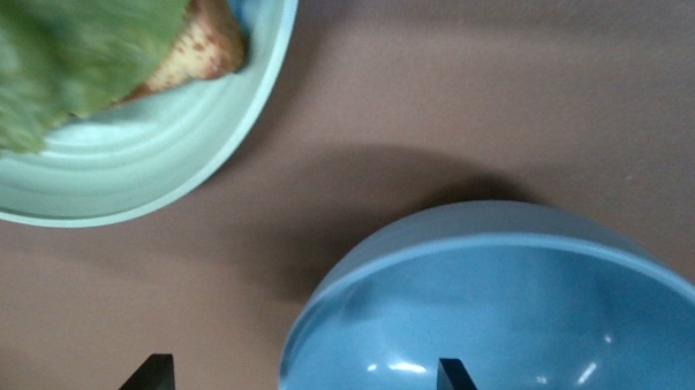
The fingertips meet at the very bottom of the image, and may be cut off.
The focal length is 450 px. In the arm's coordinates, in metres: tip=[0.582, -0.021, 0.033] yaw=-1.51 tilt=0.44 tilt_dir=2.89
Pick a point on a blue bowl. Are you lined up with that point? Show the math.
Blue bowl: pixel (573, 329)
Going straight down, the gripper lands at: (306, 381)
Offset right in the picture ≈ 0.101 m
Offset up in the picture ≈ 0.008 m
Picture right, in the arm's axes = (cos(yaw), sin(yaw)) = (cos(-1.51), sin(-1.51)) = (0.061, -0.998)
Picture up, in the arm's axes = (-sin(yaw), cos(yaw)) = (0.998, 0.061)
Move = offset right × picture right + offset up × picture up = 0.101 × (0.061, -0.998) + 0.008 × (0.998, 0.061) = (0.014, -0.100) m
New position = tip + move = (0.582, -0.021) + (0.014, -0.100) = (0.596, -0.121) m
Distance to move = √(0.014² + (-0.100)²) = 0.101 m
Lined up (within 0.02 m)? 0.101 ≥ 0.02, so no
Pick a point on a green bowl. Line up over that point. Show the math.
Green bowl: pixel (114, 167)
Going straight down, the gripper lands at: (306, 381)
Offset right in the picture ≈ -0.076 m
Offset up in the picture ≈ 0.069 m
Picture right, in the arm's axes = (cos(yaw), sin(yaw)) = (cos(-1.51), sin(-1.51)) = (0.061, -0.998)
Picture up, in the arm's axes = (-sin(yaw), cos(yaw)) = (0.998, 0.061)
Move = offset right × picture right + offset up × picture up = -0.076 × (0.061, -0.998) + 0.069 × (0.998, 0.061) = (0.064, 0.080) m
New position = tip + move = (0.582, -0.021) + (0.064, 0.080) = (0.646, 0.059) m
Distance to move = √(0.064² + 0.080²) = 0.102 m
Lined up to begin with (within 0.02 m)? 0.102 ≥ 0.02, so no
